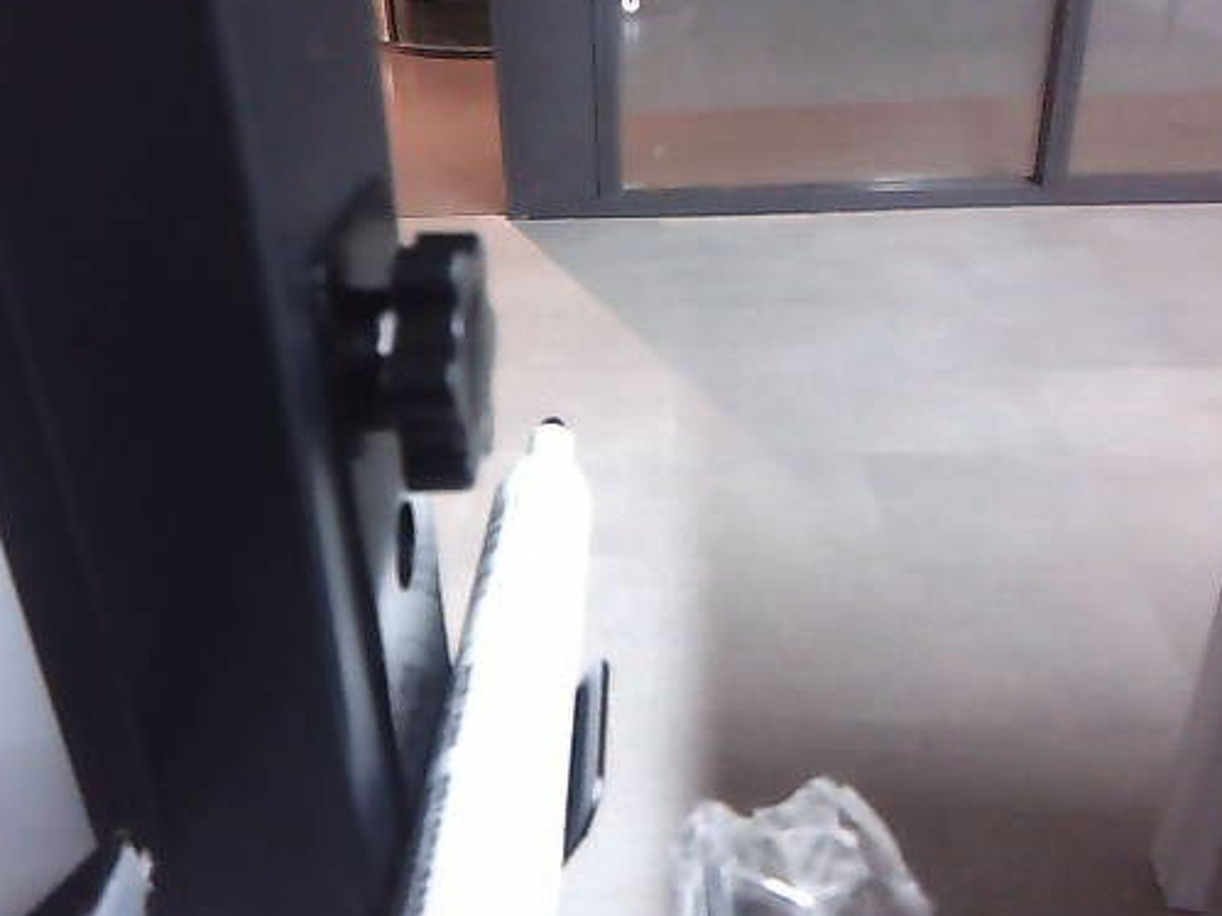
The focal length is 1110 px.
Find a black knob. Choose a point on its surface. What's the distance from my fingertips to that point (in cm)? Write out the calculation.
Where the fingertips would meet: at (411, 846), depth: about 9.6 cm
Black knob: at (434, 390), depth: about 9.0 cm
Ahead = object depth - fingertip depth = 9.0 - 9.6 = -0.6 cm
Right of the fingertips: about 0.2 cm
Down from the fingertips: about -3.9 cm
Total distance = sqrt(ahead^2 + right^2 + down^2) = sqrt((-0.6)^2 + 0.2^2 + (-3.9)^2) = 4.0 cm
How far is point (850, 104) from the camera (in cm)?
274.9
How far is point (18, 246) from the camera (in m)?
0.081
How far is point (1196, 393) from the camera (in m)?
1.935
